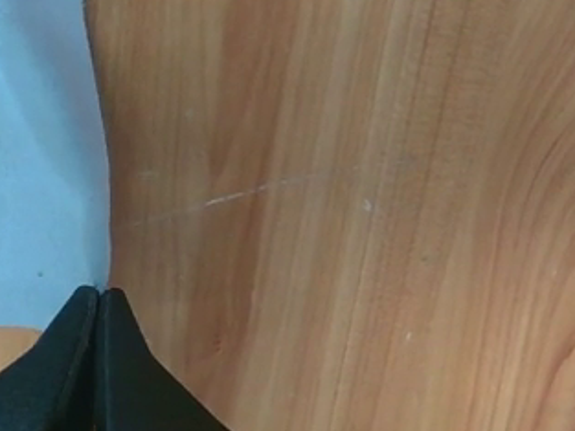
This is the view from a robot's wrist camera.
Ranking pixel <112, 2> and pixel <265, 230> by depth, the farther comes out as pixel <265, 230>.
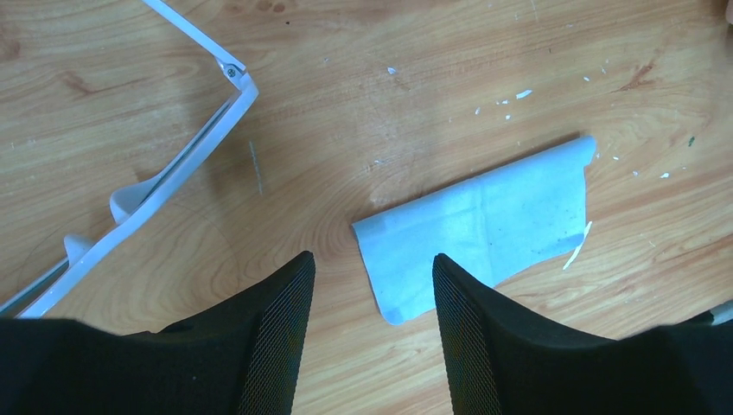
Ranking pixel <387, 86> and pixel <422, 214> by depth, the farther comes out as pixel <422, 214>.
